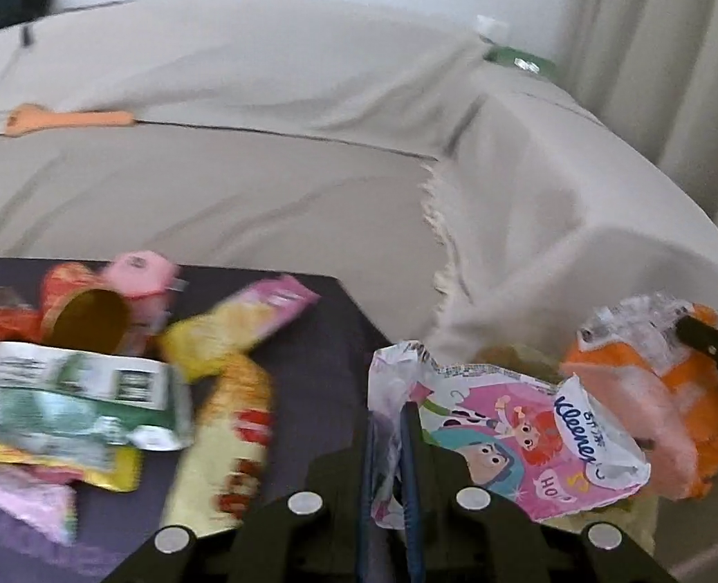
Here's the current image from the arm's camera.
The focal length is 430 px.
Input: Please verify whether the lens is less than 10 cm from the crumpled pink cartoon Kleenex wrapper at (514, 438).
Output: no
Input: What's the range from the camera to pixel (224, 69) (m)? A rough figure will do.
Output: 0.77 m
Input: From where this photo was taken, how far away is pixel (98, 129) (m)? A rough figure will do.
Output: 0.72 m
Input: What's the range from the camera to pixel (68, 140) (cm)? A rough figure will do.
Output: 67 cm
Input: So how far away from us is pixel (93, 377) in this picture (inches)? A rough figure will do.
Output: 9 in
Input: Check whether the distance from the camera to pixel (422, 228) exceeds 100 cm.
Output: no
